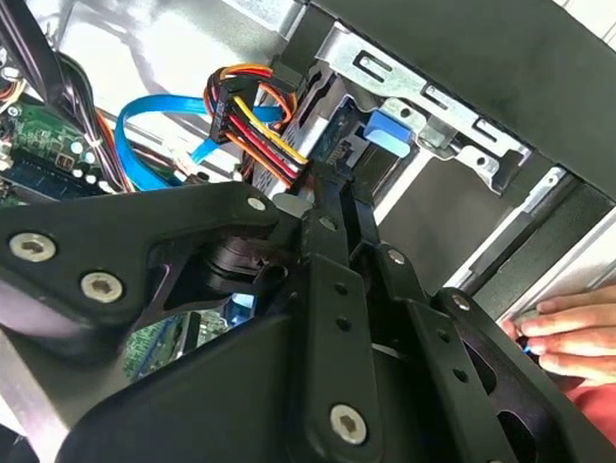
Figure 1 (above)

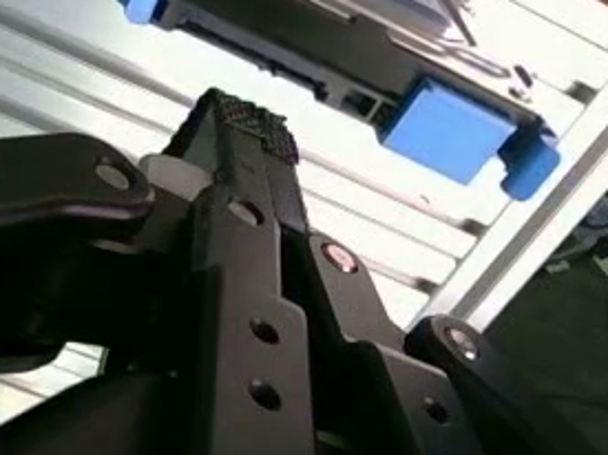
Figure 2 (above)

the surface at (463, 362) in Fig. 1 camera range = 3.5 inches
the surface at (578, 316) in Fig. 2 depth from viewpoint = 60.3 inches
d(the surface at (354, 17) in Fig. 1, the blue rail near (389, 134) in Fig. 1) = 1.7 inches
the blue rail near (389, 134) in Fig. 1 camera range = 6.3 inches
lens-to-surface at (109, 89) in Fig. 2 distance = 14.9 inches
